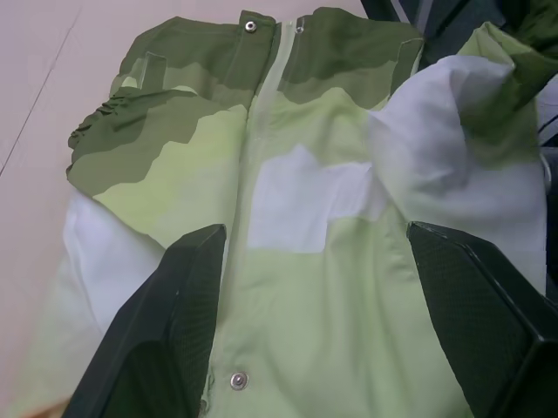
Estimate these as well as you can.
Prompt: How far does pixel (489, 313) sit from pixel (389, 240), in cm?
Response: ~15.0 cm

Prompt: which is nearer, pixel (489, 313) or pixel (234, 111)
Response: Pixel (489, 313) is nearer.

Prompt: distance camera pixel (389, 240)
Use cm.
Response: Its depth is about 21.5 cm.

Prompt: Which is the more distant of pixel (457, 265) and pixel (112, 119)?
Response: That would be pixel (112, 119).

